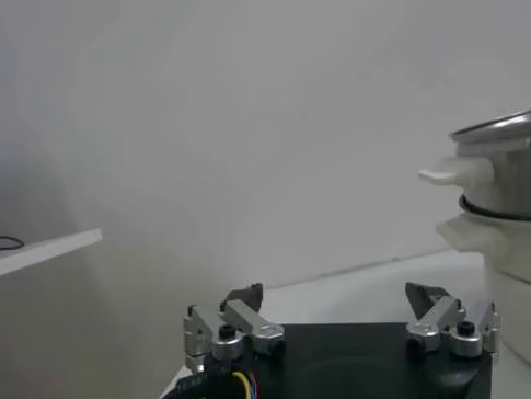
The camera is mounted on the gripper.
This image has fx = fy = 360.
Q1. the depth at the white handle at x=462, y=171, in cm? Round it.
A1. approx. 30 centimeters

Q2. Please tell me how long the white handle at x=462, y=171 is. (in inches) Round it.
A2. approx. 3 inches

